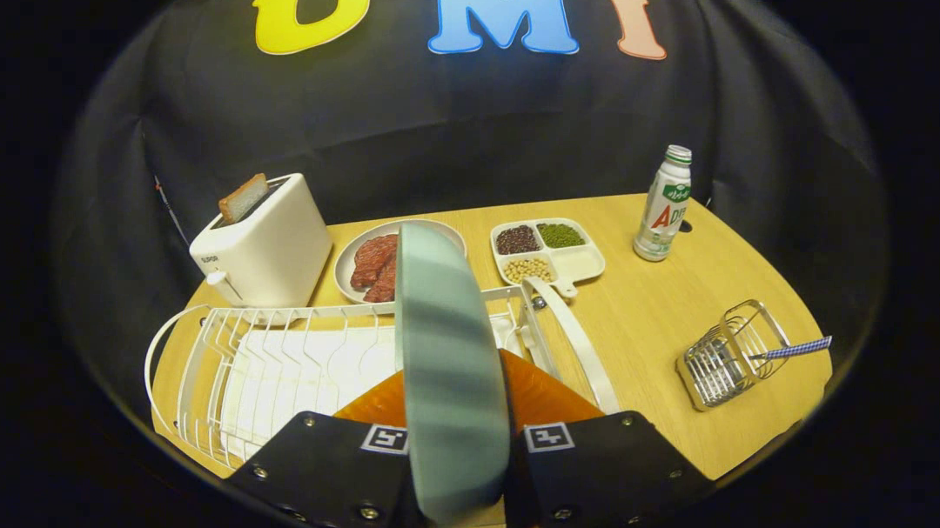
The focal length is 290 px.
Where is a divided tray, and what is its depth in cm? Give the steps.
Pixel: (544, 253)
Edge pixels: (493, 258), (604, 258)
Apparent size = 604 − 493 = 111 px
Physical size ≈ 16.2 cm
Distance = focal length × physical size ÷ apparent size = 290 × 16.2 ÷ 111 = 42.3 cm
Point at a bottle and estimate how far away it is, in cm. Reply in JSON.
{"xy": [664, 206], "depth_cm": 32.3}
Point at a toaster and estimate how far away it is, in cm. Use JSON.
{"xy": [265, 253], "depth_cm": 26.7}
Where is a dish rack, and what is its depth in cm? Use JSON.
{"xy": [257, 353], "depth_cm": 25.8}
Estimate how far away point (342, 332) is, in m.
0.301
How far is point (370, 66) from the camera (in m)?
0.443
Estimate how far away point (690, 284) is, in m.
0.330
